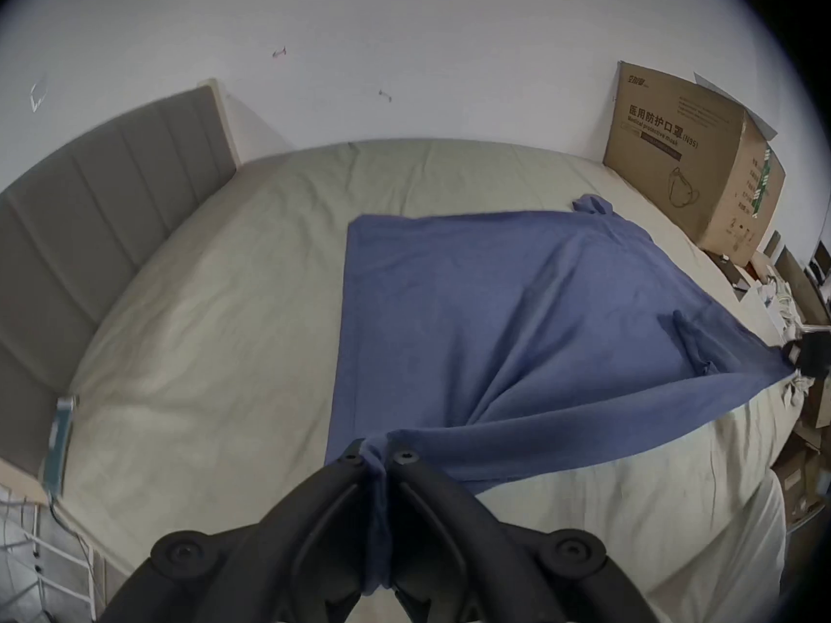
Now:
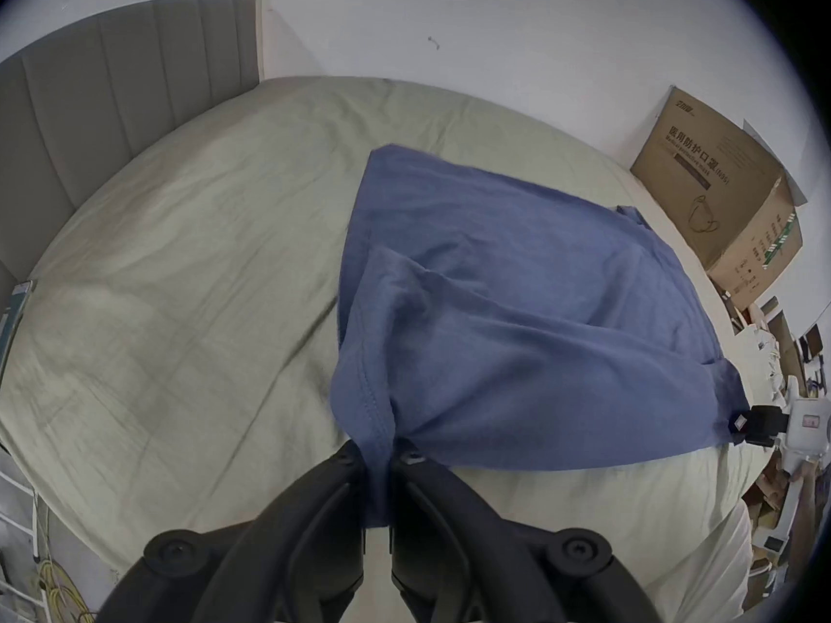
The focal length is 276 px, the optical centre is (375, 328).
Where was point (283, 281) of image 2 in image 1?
[283, 395]
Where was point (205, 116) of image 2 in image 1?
[194, 220]
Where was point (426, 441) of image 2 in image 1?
hidden
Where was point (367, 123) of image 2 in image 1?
[334, 212]
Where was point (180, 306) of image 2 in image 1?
[211, 423]
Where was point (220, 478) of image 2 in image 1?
hidden
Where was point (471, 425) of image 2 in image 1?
hidden
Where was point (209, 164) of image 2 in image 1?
[206, 282]
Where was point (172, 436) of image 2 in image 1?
[223, 518]
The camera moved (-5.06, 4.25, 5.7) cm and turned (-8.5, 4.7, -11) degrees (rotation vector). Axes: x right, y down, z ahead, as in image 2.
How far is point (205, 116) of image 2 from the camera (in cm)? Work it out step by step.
Match in image 1: (194, 220)
Lens distortion: too large to triangulate
Depth by eye: about 43.1 cm
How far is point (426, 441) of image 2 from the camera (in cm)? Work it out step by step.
Match in image 1: hidden, so can't triangulate
Depth by eye: about 13.9 cm
